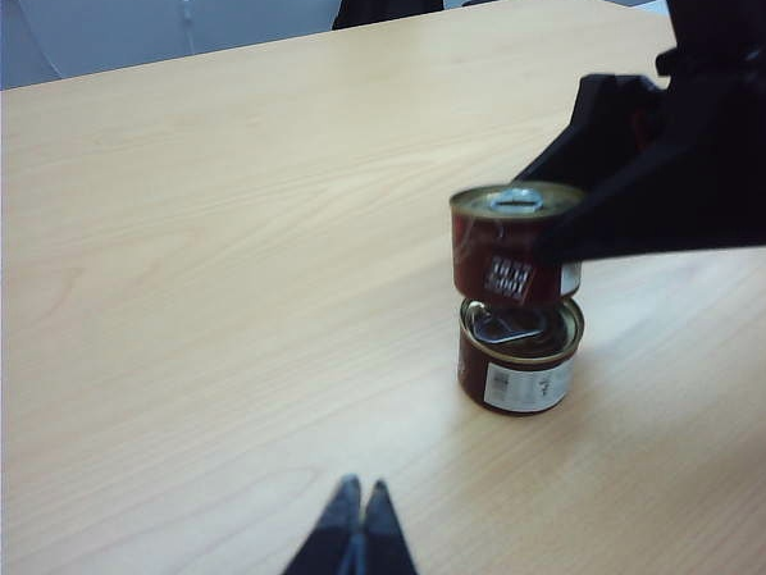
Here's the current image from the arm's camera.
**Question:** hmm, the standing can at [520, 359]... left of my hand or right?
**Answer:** right

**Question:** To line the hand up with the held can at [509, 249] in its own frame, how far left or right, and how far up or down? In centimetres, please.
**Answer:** right: 4 and down: 2

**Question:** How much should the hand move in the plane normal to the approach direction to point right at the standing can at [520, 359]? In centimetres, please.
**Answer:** right: 5 and down: 7

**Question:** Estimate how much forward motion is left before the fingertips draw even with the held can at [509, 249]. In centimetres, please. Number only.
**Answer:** 13

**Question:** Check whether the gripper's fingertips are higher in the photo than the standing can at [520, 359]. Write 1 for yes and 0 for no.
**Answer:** 0

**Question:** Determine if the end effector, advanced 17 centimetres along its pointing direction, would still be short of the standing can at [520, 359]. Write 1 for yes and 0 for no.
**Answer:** 0

